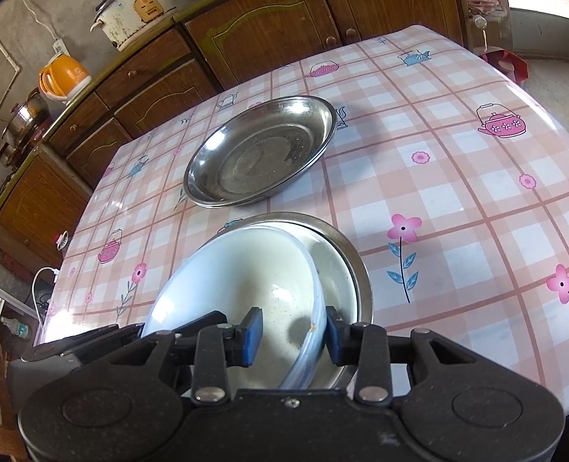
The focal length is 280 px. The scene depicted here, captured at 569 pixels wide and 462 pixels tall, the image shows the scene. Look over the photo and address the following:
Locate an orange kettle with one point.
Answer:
(64, 77)

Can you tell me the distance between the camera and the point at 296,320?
14.7 cm

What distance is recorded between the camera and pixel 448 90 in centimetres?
29.9

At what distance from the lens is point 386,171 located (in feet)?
0.866

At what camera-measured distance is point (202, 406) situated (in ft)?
0.167

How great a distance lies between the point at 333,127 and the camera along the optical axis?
287 mm

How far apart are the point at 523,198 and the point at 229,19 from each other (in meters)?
0.753

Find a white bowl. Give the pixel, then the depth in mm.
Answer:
(245, 276), 172 mm

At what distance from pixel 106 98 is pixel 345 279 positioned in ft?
3.243

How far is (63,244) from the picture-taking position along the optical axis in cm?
91.3

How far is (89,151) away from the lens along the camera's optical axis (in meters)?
0.881

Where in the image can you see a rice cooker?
(137,10)

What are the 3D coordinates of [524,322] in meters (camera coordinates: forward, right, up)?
(0.134, 0.170, -0.062)

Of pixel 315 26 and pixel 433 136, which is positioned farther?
pixel 315 26

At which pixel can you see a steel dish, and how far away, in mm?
(350, 260), 153 mm

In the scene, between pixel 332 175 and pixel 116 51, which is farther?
pixel 116 51

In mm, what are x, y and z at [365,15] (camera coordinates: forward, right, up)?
(550, 207, 573)

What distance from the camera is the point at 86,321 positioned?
336 mm

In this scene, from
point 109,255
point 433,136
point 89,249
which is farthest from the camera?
point 89,249

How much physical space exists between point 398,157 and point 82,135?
109.5cm

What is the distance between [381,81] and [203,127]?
0.340 meters
